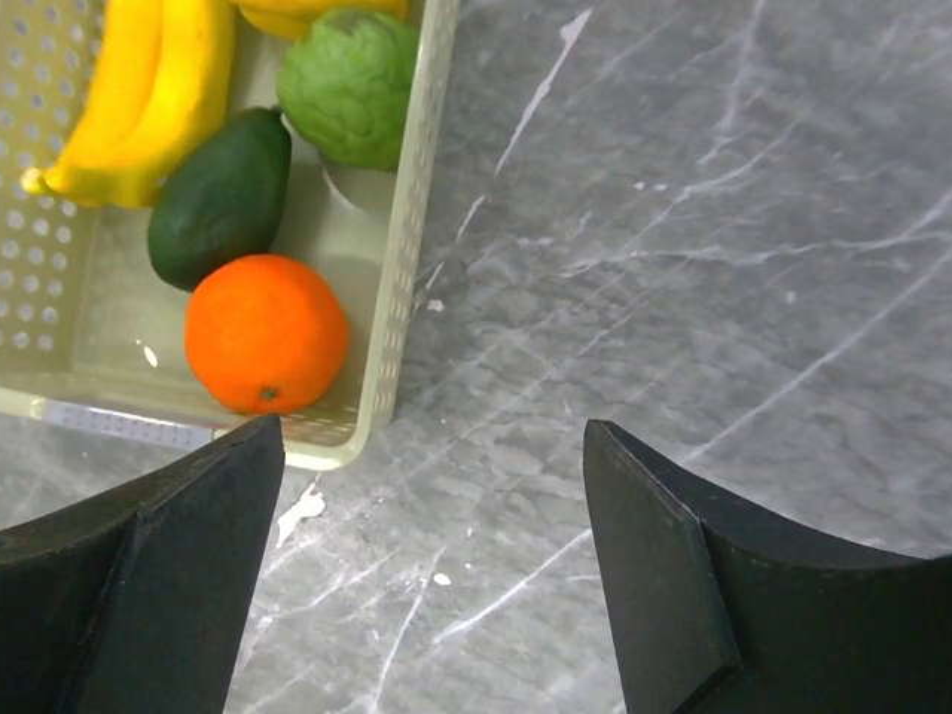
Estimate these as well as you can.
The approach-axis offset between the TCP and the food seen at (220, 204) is 17 centimeters.
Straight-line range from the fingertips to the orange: 16 centimeters.
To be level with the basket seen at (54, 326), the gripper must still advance 15 centimeters.
